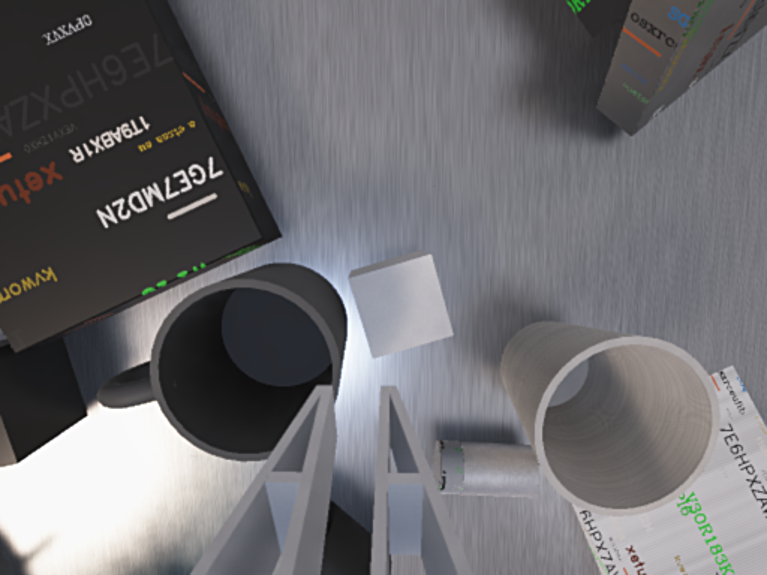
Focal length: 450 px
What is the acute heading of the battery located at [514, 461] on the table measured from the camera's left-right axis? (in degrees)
roughly 4°
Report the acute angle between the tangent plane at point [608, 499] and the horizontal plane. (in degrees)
roughly 82°
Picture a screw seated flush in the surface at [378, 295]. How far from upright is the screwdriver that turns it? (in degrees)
roughly 0°
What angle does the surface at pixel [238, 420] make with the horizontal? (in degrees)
roughly 90°
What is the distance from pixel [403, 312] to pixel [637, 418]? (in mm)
roughly 116 mm
